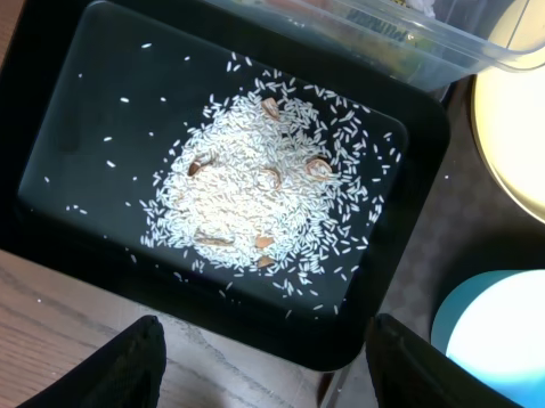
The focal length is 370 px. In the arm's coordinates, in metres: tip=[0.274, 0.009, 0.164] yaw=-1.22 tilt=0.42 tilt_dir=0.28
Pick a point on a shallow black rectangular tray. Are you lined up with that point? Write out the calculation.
Shallow black rectangular tray: at (15, 218)
Where the gripper would land: (253, 243)
Gap right in the picture: about -0.170 m
Gap up in the picture: about 0.015 m
Picture right, in the arm's axes = (cos(yaw), sin(yaw)) = (cos(-1.22), sin(-1.22)) = (0.344, -0.939)
Picture up, in the arm's axes = (-sin(yaw), cos(yaw)) = (0.939, 0.344)
Move = gap right * picture right + gap up * picture up = -0.170 * (0.344, -0.939) + 0.015 * (0.939, 0.344) = (-0.044, 0.165) m
Target = tip + move = (0.274, 0.009) + (-0.044, 0.165) = (0.230, 0.174) m
Length of the move = sqrt((-0.044)^2 + 0.165^2) = 0.171 m
Lined up (within 0.02 m)? 0.171 >= 0.02, so no
